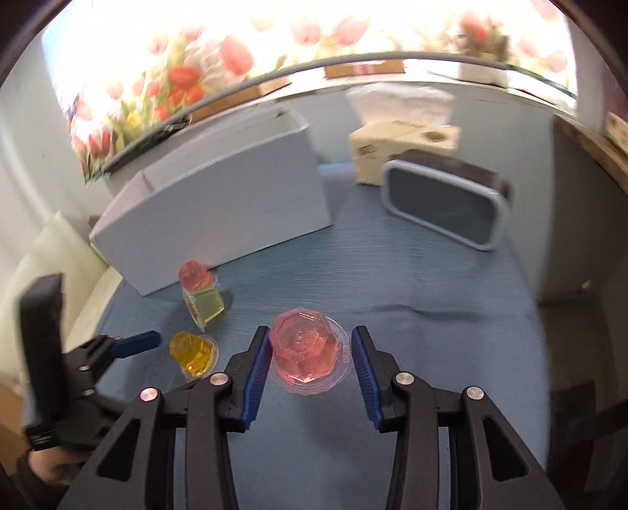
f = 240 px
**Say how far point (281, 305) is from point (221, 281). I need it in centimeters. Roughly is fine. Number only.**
9

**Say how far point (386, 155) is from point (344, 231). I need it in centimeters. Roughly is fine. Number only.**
11

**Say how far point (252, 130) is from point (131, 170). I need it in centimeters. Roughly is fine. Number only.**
58

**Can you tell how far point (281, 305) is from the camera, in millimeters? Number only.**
222

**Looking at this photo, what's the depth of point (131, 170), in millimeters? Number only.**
598

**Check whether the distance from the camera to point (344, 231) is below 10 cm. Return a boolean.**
False

